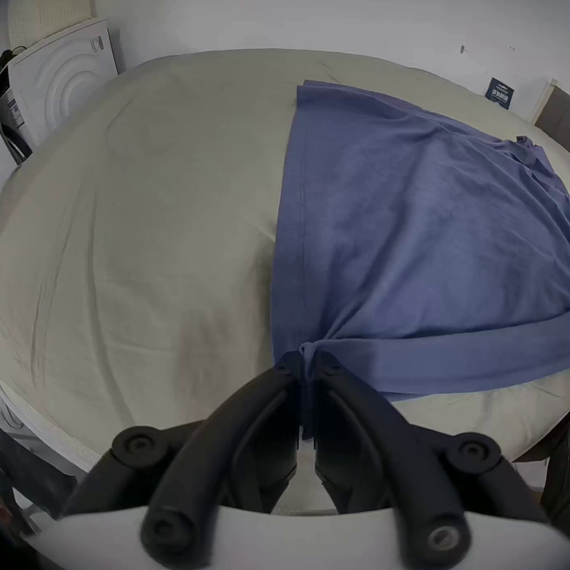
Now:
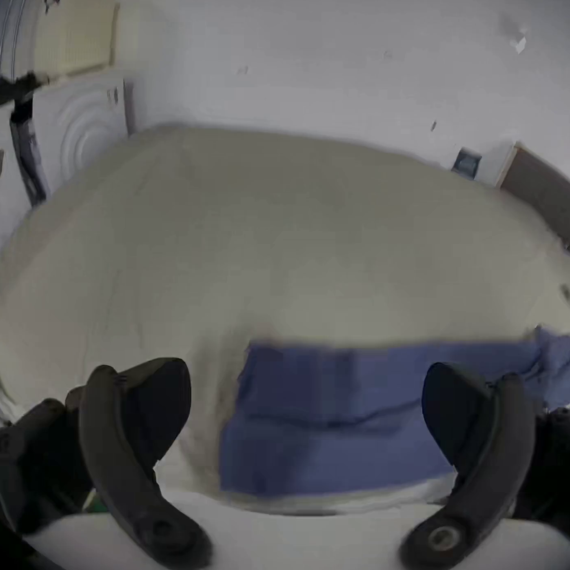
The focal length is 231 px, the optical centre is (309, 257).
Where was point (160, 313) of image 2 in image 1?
[109, 235]
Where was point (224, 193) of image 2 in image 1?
[212, 98]
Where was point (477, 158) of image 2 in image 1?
[509, 91]
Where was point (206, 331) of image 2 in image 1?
[160, 253]
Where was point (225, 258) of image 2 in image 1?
[201, 159]
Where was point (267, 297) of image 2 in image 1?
[252, 200]
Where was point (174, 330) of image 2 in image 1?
[122, 255]
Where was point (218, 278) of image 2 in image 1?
[187, 182]
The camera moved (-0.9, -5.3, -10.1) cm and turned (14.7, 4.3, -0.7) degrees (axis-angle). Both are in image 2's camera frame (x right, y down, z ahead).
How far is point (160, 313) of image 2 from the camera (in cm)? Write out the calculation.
Same point in image 1: (109, 235)
Lens distortion: too large to triangulate
Estimated depth ~ 24.9 cm
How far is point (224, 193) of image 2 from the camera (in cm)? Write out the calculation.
Same point in image 1: (212, 98)
Lens distortion: too large to triangulate
Estimated depth ~ 46.7 cm
